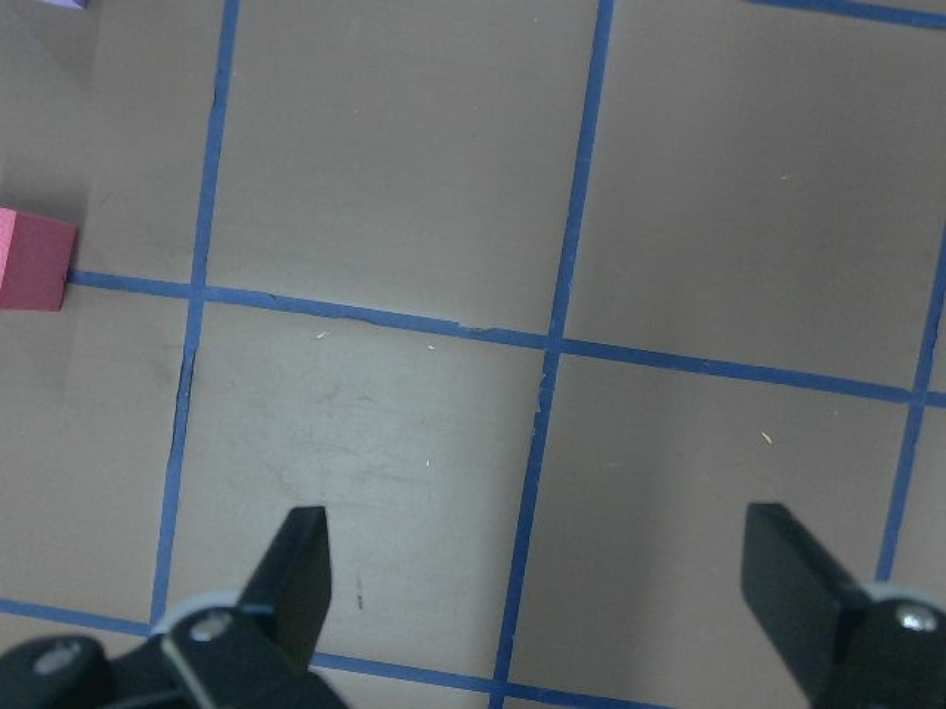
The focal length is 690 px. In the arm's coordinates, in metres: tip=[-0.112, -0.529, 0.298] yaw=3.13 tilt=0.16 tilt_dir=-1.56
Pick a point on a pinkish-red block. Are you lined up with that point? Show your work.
Pinkish-red block: at (34, 242)
Where the gripper would land: (515, 392)
Offset right in the image ≈ -0.294 m
Offset up in the image ≈ 0.099 m
Image right, in the arm's axes = (cos(yaw), sin(yaw)) = (cos(3.13), sin(3.13)) = (-1.000, 0.012)
Image up, in the arm's axes = (-sin(yaw), cos(yaw)) = (-0.012, -1.000)
Move = offset right × image right + offset up × image up = -0.294 × (-1.000, 0.012) + 0.099 × (-0.012, -1.000) = (0.293, -0.103) m
Goal = tip + move = (-0.112, -0.529) + (0.293, -0.103) = (0.181, -0.632) m
Distance to move = √(0.293² + (-0.103)²) = 0.311 m
Lined up (within 0.02 m)? 0.311 ≥ 0.02, so no
